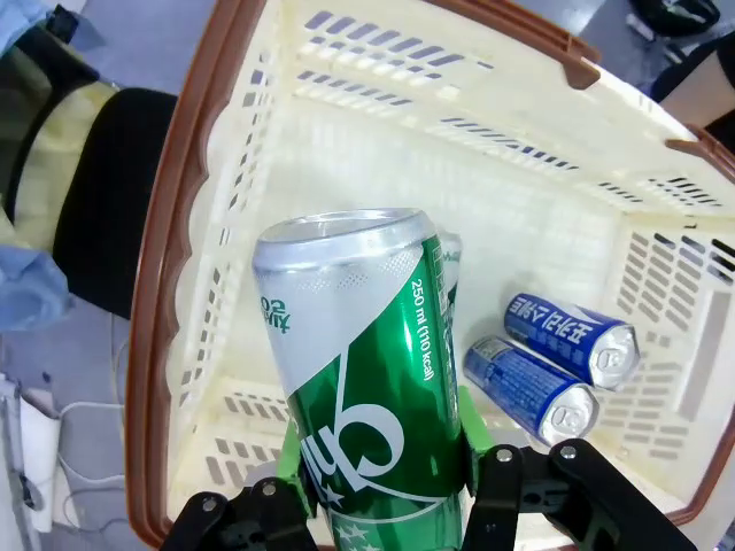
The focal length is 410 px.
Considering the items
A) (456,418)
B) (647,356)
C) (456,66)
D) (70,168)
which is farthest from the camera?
(70,168)

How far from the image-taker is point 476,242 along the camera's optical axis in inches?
14.01

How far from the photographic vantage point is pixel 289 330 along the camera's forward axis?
0.322 feet

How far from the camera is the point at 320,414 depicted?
102 millimetres

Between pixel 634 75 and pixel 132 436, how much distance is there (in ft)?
5.904

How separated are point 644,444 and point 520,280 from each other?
19.4 cm

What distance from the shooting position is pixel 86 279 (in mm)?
737

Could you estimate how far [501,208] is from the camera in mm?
354

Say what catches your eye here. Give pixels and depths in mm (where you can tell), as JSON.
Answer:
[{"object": "cream-white Shopping basket", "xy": [219, 230]}, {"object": "slim can", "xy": [368, 402], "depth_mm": 98}]

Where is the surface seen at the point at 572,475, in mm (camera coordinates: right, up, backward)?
(49, -45, -90)

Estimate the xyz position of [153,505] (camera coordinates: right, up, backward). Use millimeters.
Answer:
(-90, -84, -137)

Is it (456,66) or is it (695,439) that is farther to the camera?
(695,439)

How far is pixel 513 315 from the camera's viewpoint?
0.360 meters

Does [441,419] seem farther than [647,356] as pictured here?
No

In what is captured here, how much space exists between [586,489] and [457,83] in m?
0.206

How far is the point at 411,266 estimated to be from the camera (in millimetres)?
95

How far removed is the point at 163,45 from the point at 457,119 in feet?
3.370

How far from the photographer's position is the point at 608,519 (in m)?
0.074
